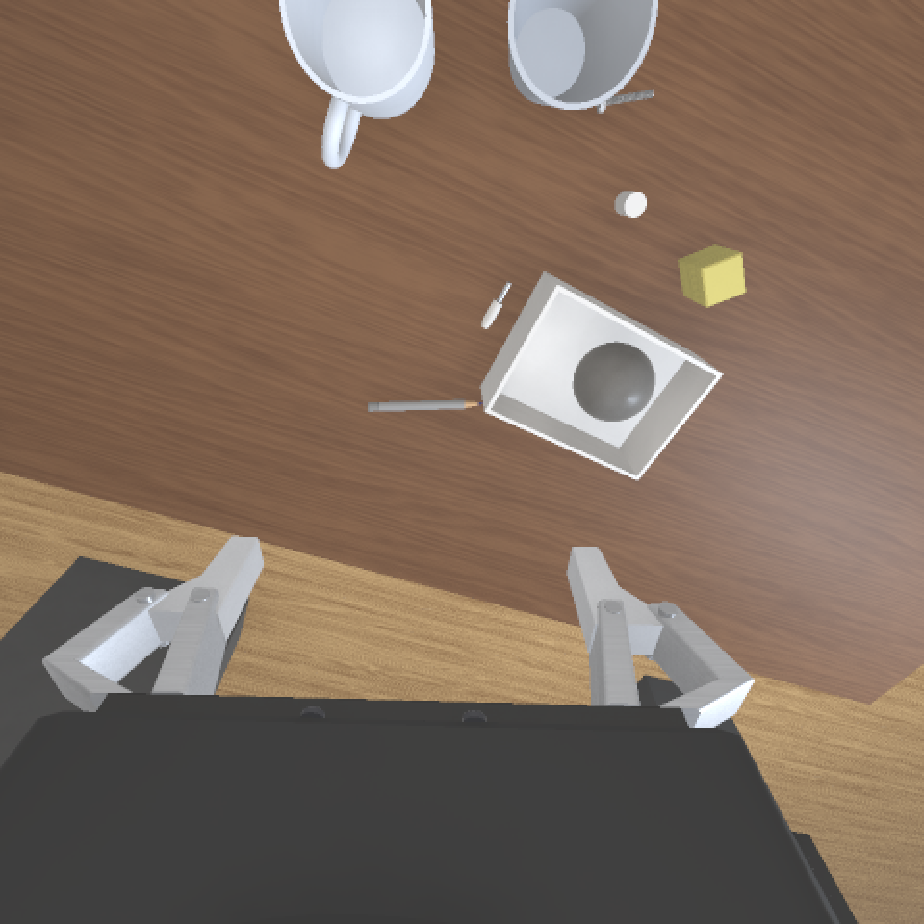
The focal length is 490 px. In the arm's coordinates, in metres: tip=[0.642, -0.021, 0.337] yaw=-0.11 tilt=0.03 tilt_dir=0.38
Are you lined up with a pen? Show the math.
Pen: at (420, 405)
Spot straight below the gripper: (433, 317)
Offset right in the image ≈ -0.012 m
Offset up in the image ≈ -0.078 m
Image right, in the arm's axes = (cos(yaw), sin(yaw)) = (cos(-0.11), sin(-0.11)) = (0.994, -0.110)
Image up, in the arm's axes = (-sin(yaw), cos(yaw)) = (0.110, 0.994)
Move = offset right · image right + offset up · image up = -0.012 · (0.994, -0.110) + (-0.078) · (0.110, 0.994) = (-0.021, -0.076) m
New position = tip + move = (0.642, -0.021) + (-0.021, -0.076) = (0.621, -0.097) m
Length of the move = √((-0.021)² + (-0.076)²) = 0.079 m
Lined up (within 0.02 m)? 0.079 ≥ 0.02, so no
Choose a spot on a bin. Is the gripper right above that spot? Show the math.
Bin: at (551, 378)
Spot straight below the gripper: (433, 317)
Offset right in the image ≈ 0.108 m
Offset up in the image ≈ -0.050 m
Image right, in the arm's axes = (cos(yaw), sin(yaw)) = (cos(-0.11), sin(-0.11)) = (0.994, -0.110)
Image up, in the arm's axes = (-sin(yaw), cos(yaw)) = (0.110, 0.994)
Move = offset right · image right + offset up · image up = 0.108 · (0.994, -0.110) + (-0.050) · (0.110, 0.994) = (0.102, -0.062) m
New position = tip + move = (0.642, -0.021) + (0.102, -0.062) = (0.744, -0.083) m
Length of the move = √(0.102² + (-0.062)²) = 0.119 m
Lined up (within 0.02 m)? 0.119 ≥ 0.02, so no
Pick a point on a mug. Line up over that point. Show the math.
Mug: at (360, 60)
Spot straight below the gripper: (433, 317)
Offset right in the image ≈ -0.051 m
Offset up in the image ≈ 0.171 m
Image right, in the arm's axes = (cos(yaw), sin(yaw)) = (cos(-0.11), sin(-0.11)) = (0.994, -0.110)
Image up, in the arm's axes = (-sin(yaw), cos(yaw)) = (0.110, 0.994)
Move = offset right · image right + offset up · image up = -0.051 · (0.994, -0.110) + 0.171 · (0.110, 0.994) = (-0.032, 0.176) m
New position = tip + move = (0.642, -0.021) + (-0.032, 0.176) = (0.610, 0.155) m
Length of the move = √((-0.032)² + 0.176²) = 0.179 m
Lined up before moving (within 0.02 m)? 0.179 ≥ 0.02, so no
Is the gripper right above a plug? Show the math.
Plug: at (495, 307)
Spot straight below the gripper: (433, 317)
Offset right in the image ≈ 0.052 m
Offset up in the image ≈ 0.013 m
Image right, in the arm's axes = (cos(yaw), sin(yaw)) = (cos(-0.11), sin(-0.11)) = (0.994, -0.110)
Image up, in the arm's axes = (-sin(yaw), cos(yaw)) = (0.110, 0.994)
Move = offset right · image right + offset up · image up = 0.052 · (0.994, -0.110) + 0.013 · (0.110, 0.994) = (0.053, 0.007) m
New position = tip + move = (0.642, -0.021) + (0.053, 0.007) = (0.695, -0.014) m
Length of the move = √(0.053² + 0.007²) = 0.053 m
Lined up (within 0.02 m)? 0.053 ≥ 0.02, so no
